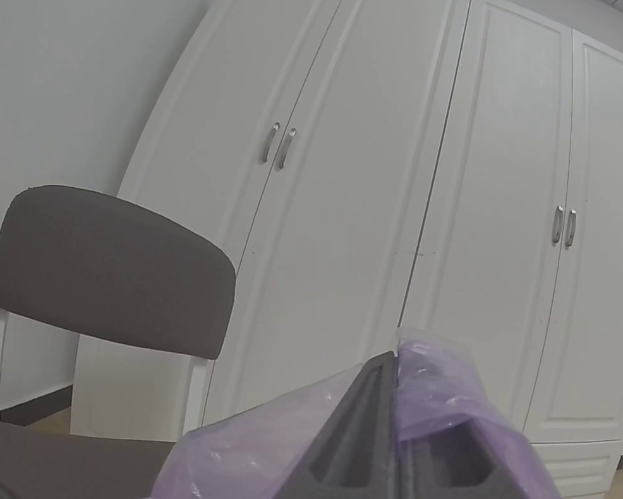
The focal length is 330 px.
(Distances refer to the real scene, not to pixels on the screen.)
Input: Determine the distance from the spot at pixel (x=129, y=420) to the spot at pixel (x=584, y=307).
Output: approx 125.7 cm
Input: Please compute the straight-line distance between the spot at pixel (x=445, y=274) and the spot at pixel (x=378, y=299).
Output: I'd say 17.4 cm.
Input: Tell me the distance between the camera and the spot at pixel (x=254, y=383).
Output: Estimated at 78.8 cm.
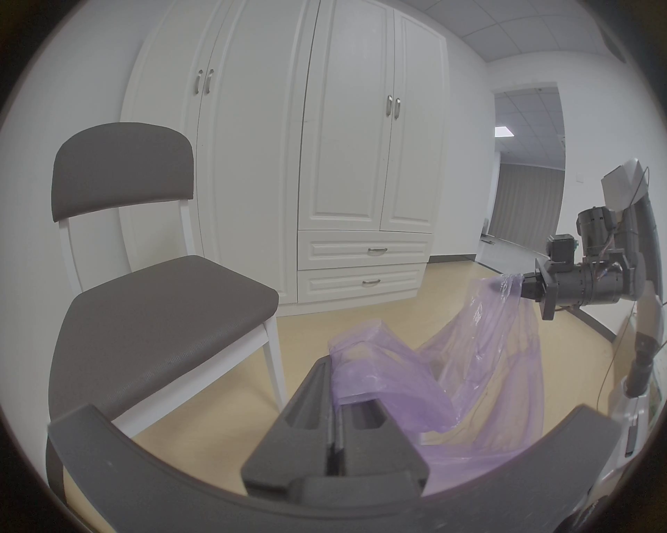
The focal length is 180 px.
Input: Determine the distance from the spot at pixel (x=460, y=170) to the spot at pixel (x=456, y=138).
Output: approx 33.8 cm
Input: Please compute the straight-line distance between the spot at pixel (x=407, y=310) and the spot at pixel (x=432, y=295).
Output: I'd say 33.2 cm.
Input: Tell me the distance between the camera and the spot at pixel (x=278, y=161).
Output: Estimated at 60.6 cm.
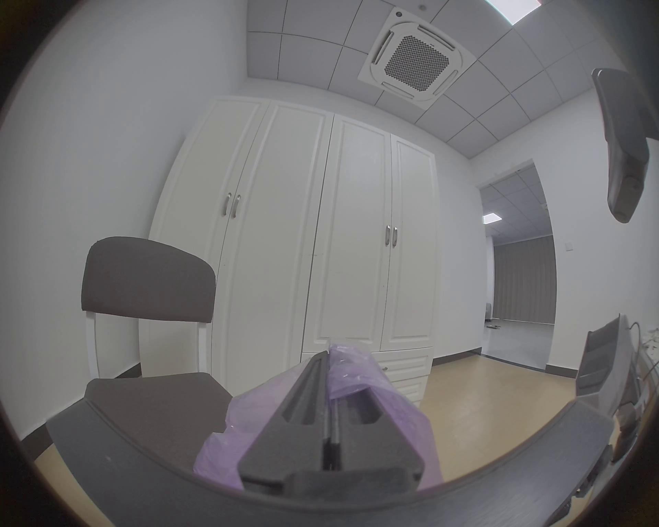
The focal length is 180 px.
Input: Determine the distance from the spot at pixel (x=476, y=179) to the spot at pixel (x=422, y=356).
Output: approx 275.2 cm
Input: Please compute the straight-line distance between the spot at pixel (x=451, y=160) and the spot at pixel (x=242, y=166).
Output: I'd say 264.7 cm.
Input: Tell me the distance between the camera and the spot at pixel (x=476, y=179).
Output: Estimated at 205.9 cm.
